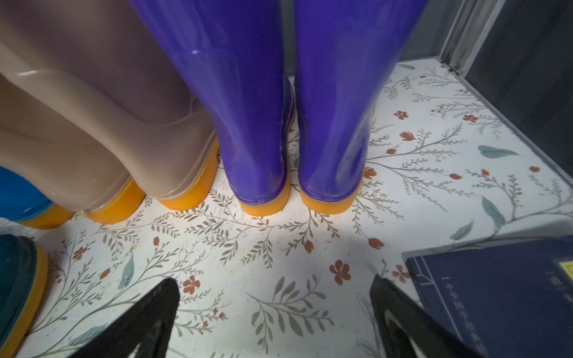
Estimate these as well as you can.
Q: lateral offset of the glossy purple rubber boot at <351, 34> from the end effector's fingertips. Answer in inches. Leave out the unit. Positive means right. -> 1.1
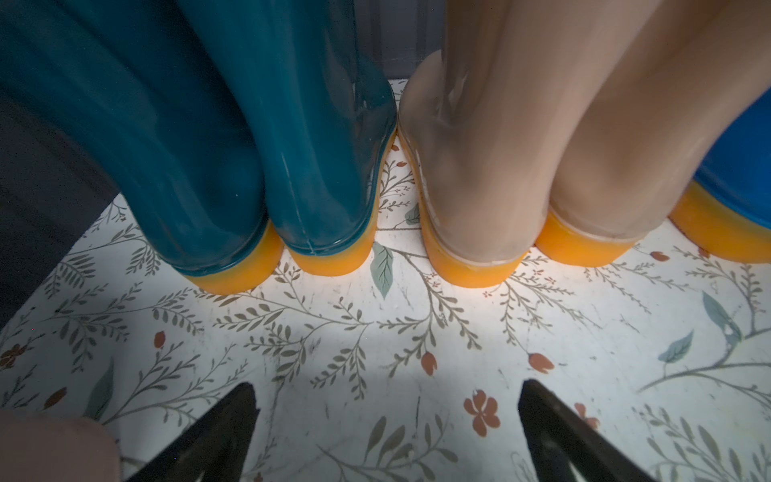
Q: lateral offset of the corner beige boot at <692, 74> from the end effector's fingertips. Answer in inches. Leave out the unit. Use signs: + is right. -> 4.1
